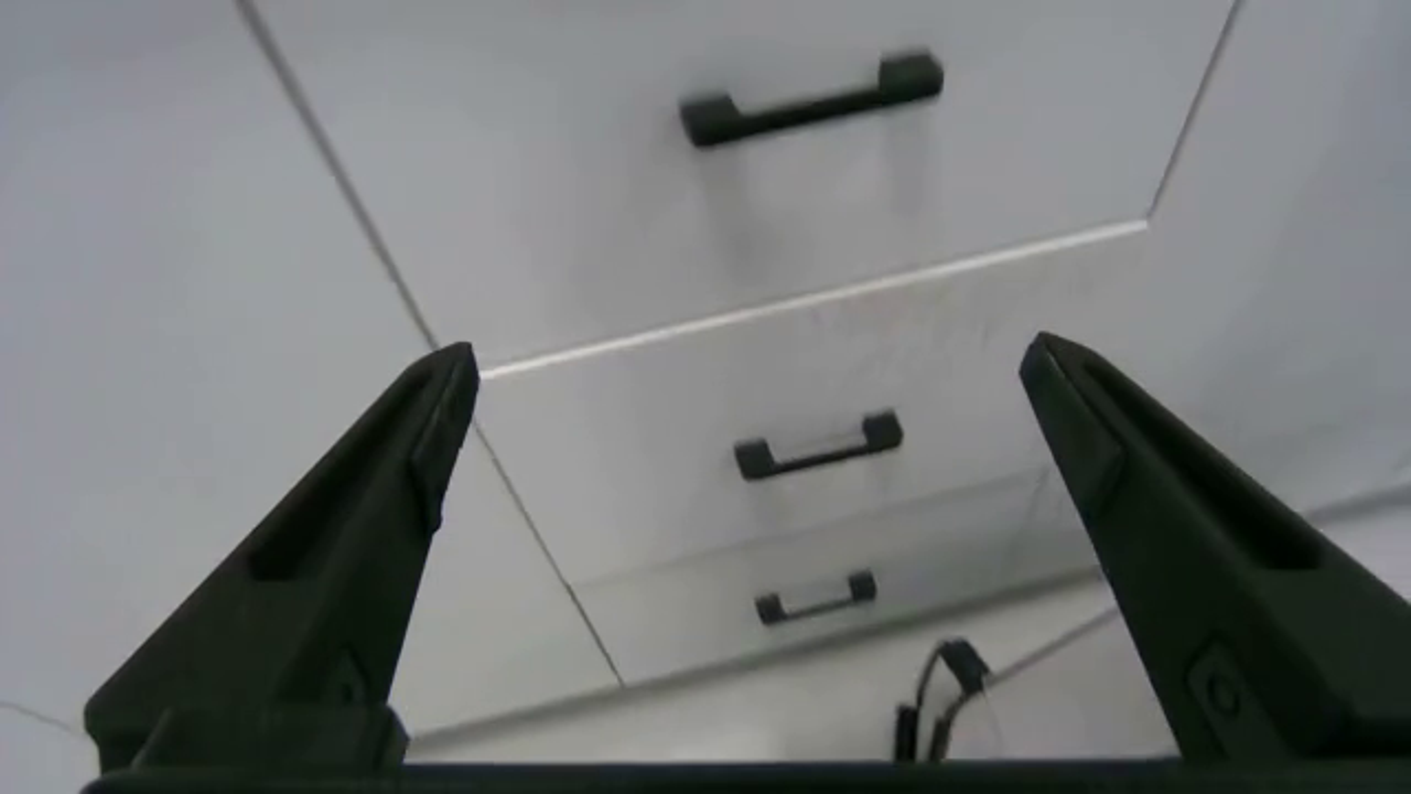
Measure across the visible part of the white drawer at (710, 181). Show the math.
Physical size ≈ 38.4 cm
Opposite edges: (353, 181), (1158, 181)
Apparent size = 1158 - 353 = 805 px
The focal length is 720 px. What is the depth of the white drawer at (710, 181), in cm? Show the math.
Depth = focal length * physical size / apparent size = 720 * 38.4 / 805 = 34.3 cm
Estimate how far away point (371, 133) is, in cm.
26.8
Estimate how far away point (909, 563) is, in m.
0.60
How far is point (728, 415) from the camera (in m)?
0.42
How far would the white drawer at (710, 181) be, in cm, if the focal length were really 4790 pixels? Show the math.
Depth = focal length * physical size / apparent size = 4790 * 38.4 / 805 = 228.5 cm
